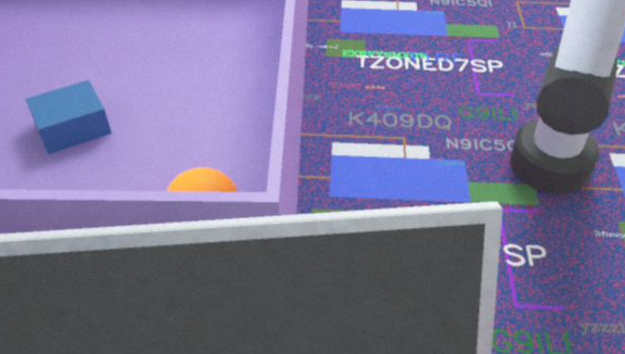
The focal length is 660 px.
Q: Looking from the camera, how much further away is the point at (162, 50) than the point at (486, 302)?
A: 40.7 cm
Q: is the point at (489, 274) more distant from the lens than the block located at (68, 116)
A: No
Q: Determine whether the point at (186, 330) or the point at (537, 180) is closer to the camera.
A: The point at (186, 330)
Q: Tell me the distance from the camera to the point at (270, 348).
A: 36.9 cm
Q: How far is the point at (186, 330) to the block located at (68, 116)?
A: 35.4 cm
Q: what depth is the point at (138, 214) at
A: 38.6 cm
